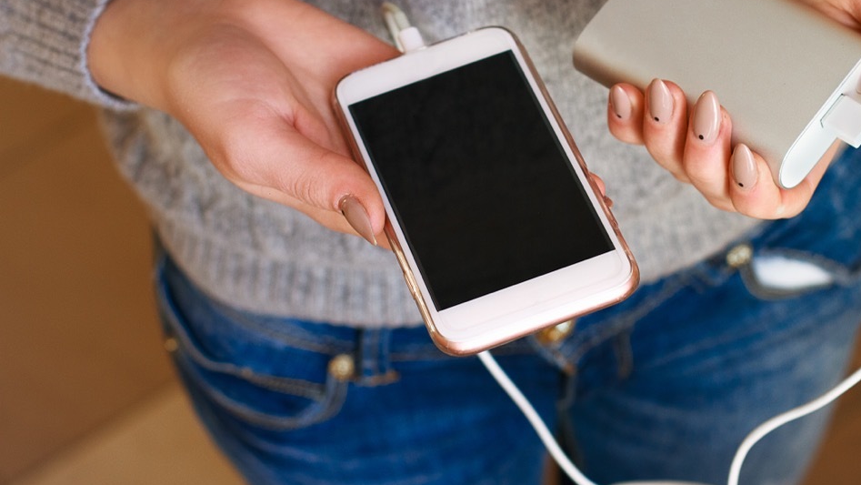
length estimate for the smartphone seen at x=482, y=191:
12.0 cm
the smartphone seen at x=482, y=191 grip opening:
8.0 cm
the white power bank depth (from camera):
59.2 cm
